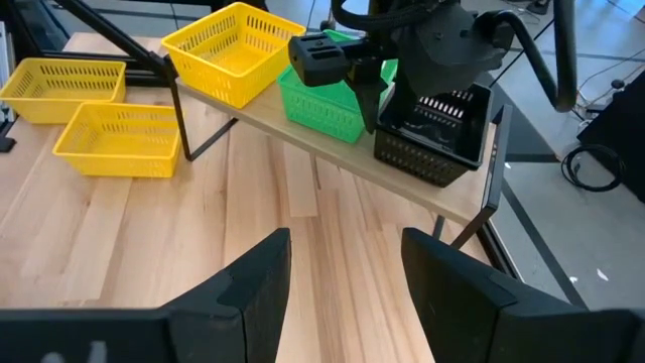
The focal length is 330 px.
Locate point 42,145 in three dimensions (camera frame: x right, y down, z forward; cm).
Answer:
(-42.6, -5.9, 49.7)

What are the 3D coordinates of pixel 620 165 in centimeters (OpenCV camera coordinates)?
(187.7, -11.2, 200.3)

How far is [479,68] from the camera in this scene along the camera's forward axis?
22.7 cm

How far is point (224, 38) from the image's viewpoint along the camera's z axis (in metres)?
0.45

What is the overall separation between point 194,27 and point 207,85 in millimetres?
79

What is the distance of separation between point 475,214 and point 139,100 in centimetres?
58.7

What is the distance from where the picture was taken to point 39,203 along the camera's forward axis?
0.44m

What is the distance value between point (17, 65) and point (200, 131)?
0.31 meters

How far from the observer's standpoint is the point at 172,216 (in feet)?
1.50

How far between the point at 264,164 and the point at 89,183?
0.26 meters

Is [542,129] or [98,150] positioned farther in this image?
[542,129]

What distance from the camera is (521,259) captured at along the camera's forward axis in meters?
1.55

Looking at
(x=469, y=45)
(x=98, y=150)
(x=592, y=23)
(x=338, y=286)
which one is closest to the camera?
(x=469, y=45)

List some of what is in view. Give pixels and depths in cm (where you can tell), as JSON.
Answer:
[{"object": "yellow basket", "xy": [234, 50], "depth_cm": 47.4}, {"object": "black basket", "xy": [434, 136]}, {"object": "shelf", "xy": [301, 136], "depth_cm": 38.6}, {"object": "green basket", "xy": [321, 99], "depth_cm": 33.9}]

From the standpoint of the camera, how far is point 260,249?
87mm

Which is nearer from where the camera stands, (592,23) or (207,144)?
(207,144)

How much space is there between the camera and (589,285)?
59.39 inches

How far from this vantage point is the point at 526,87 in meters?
2.67
